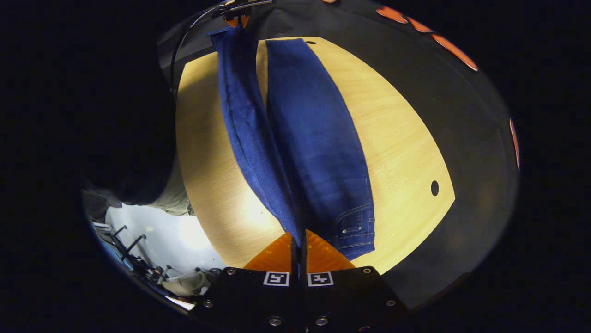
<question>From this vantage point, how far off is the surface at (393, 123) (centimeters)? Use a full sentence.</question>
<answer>Looking through the camera, the surface at (393, 123) is about 22.7 cm away.</answer>
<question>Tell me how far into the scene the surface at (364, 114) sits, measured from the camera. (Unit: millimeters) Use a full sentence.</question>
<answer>From where the picture was taken, the surface at (364, 114) is about 225 mm away.</answer>
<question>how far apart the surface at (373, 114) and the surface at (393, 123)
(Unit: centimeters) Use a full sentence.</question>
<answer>The segment joining the surface at (373, 114) and the surface at (393, 123) has a length of 4.8 cm.</answer>
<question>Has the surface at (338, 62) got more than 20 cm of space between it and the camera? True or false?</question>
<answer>true</answer>
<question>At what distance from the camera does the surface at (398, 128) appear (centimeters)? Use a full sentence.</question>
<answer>In camera coordinates, the surface at (398, 128) has a depth of 22.6 cm.</answer>
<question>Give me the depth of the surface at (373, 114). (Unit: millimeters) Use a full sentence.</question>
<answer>The distance from the camera to the surface at (373, 114) is 226 mm.</answer>
